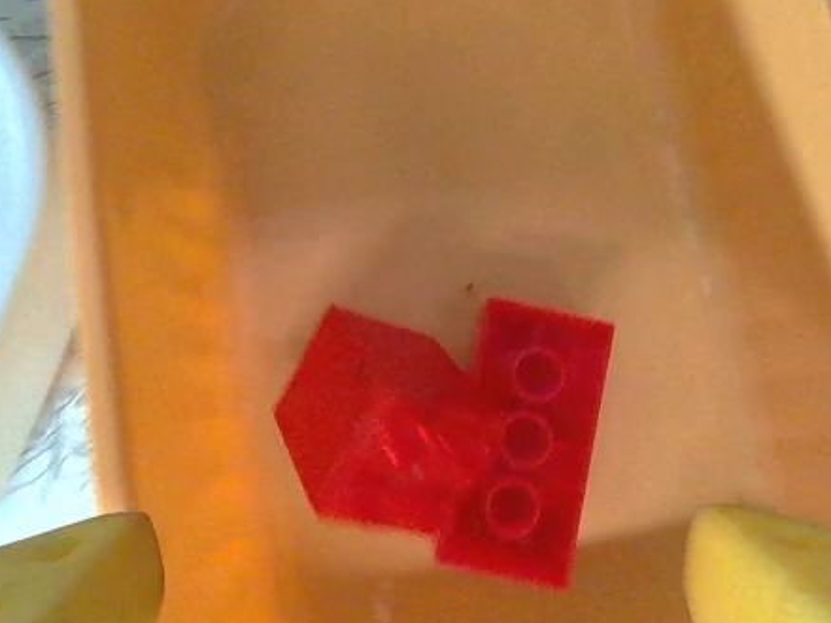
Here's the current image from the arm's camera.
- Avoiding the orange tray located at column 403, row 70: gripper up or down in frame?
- Down.
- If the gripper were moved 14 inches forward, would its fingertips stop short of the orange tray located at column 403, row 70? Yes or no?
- No.
